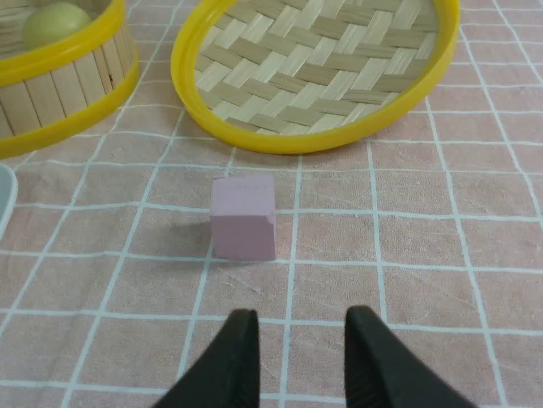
<question>Depth estimate for the basket at (x=20, y=91), please. (Use unknown if it's out of view.)</question>
<answer>36 cm</answer>
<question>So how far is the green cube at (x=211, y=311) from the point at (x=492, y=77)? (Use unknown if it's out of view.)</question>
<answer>unknown</answer>
<question>Please tell me the depth of the point at (x=270, y=66) as seen from the camera.</question>
<answer>44 cm</answer>
<question>how far away is the point at (x=324, y=154) from the camera in this shot</question>
<answer>37 cm</answer>
